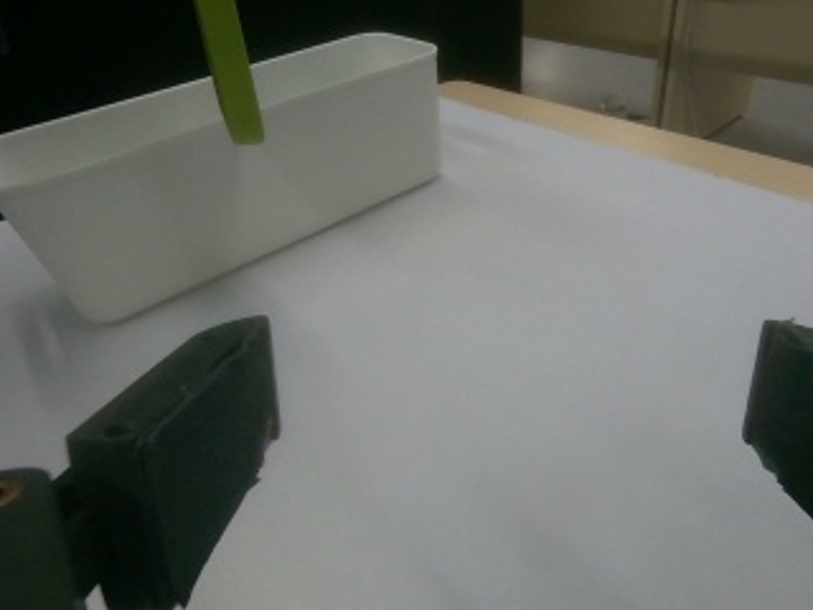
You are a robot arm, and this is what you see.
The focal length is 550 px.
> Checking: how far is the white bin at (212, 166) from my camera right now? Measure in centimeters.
31.1
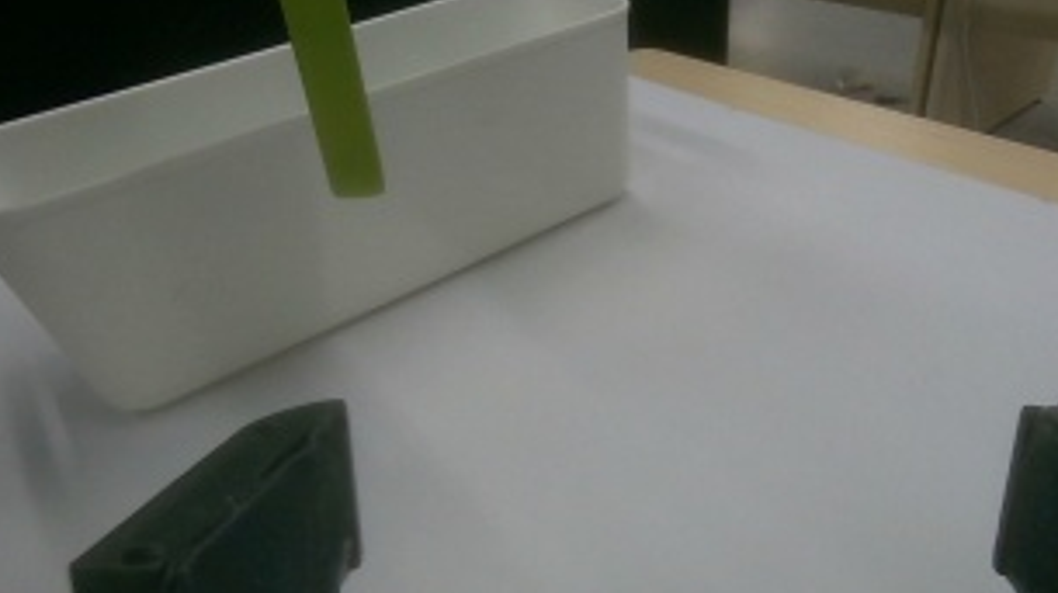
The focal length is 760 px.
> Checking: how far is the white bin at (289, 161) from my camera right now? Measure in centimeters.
27.7
